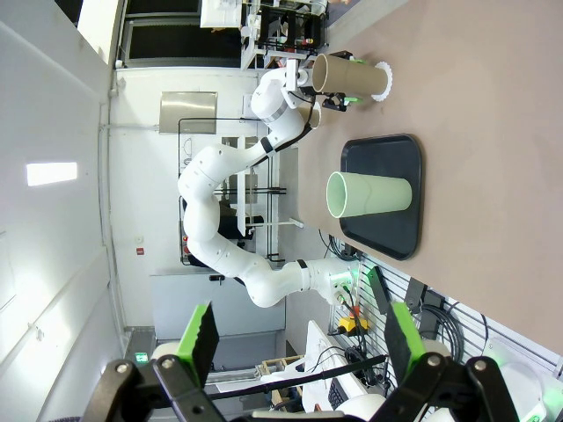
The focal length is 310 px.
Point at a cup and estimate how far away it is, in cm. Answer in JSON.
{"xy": [354, 193], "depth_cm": 55.0}
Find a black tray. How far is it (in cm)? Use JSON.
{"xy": [391, 156], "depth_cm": 66.0}
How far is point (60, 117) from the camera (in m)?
2.52
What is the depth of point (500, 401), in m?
0.07
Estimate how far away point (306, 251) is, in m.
3.56
